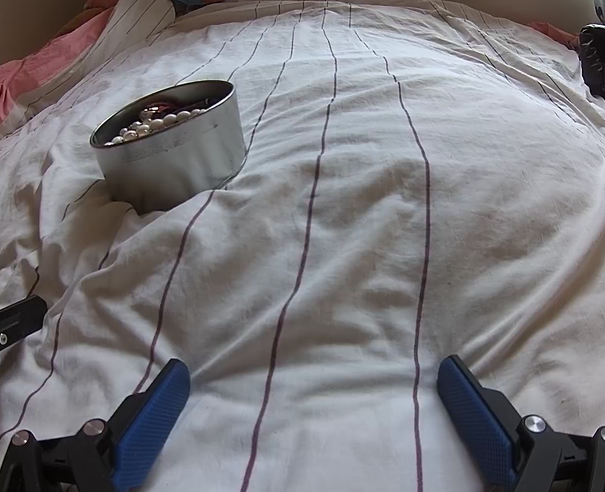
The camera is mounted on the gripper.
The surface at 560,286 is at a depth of 100 mm.
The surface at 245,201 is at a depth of 137 mm.
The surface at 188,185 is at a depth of 153 mm.
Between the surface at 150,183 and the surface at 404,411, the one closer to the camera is the surface at 404,411.
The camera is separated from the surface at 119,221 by 144 mm.
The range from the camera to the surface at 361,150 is 155 mm.
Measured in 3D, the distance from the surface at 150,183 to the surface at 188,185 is 21 mm.
